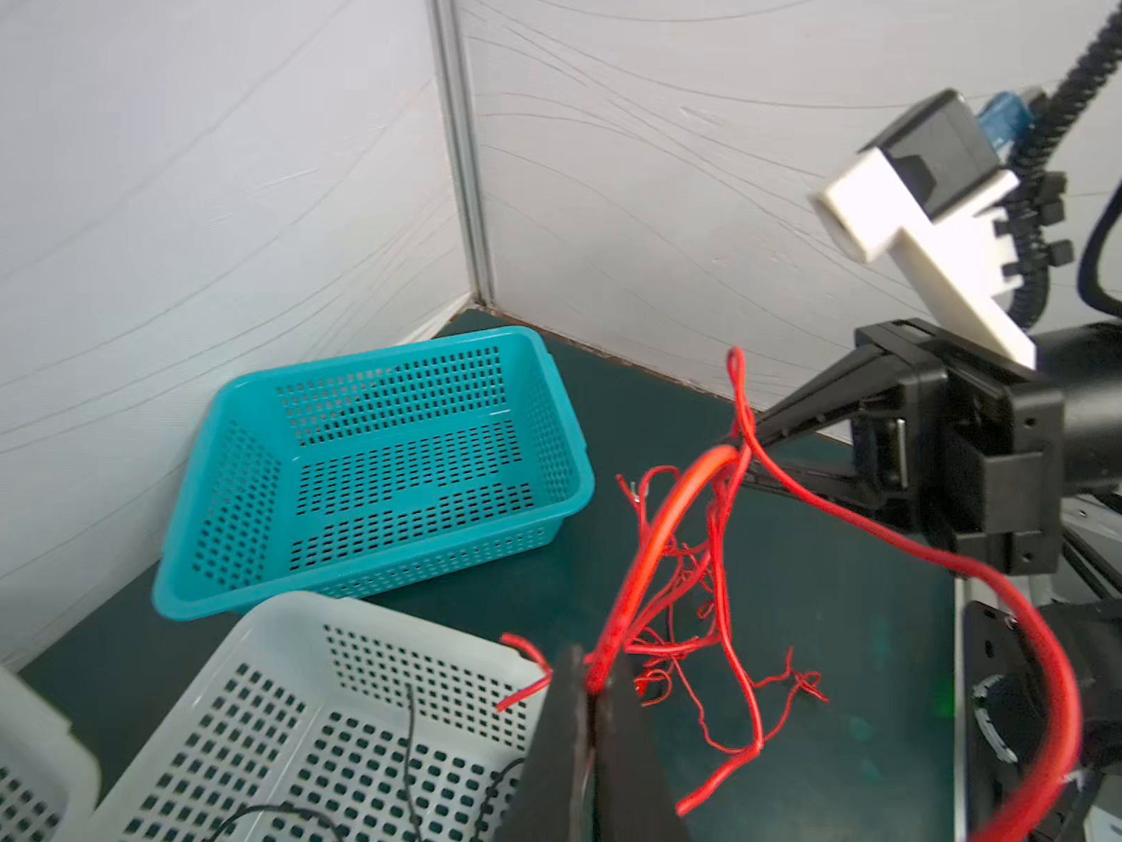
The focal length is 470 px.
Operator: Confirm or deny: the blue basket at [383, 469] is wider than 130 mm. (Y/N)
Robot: Y
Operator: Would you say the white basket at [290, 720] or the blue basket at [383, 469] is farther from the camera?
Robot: blue basket
